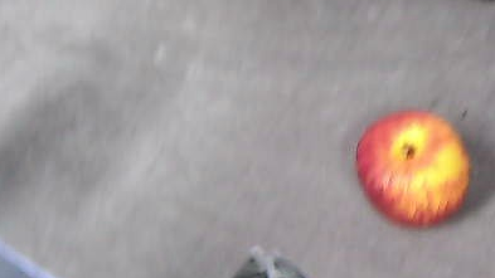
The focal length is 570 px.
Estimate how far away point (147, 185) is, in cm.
50.3
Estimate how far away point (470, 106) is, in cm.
42.7
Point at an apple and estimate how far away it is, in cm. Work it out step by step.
Location: (412, 164)
Endpoints: (392, 115), (436, 222)
Apparent size = sqrt((436 - 392)**2 + (222 - 115)**2) = 116 px
Real size ~ 7.4 cm
Distance = focal length * real size / apparent size = 570 * 7.4 / 116 = 36.4 cm
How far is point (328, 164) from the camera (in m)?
0.446
